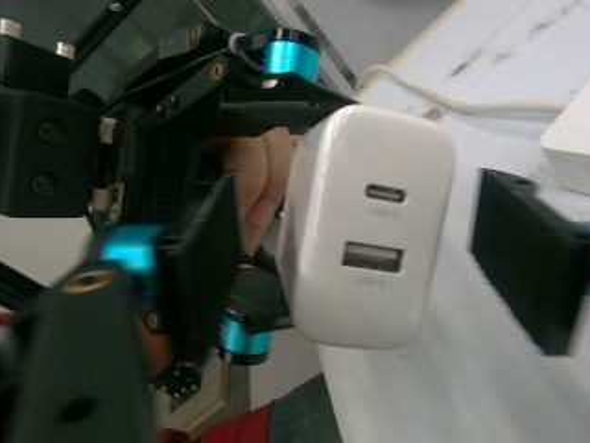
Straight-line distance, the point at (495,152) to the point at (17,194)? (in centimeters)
Around 25.1 cm.
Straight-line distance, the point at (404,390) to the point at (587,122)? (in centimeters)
Around 14.9 cm.
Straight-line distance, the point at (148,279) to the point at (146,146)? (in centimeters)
Around 9.2 cm.
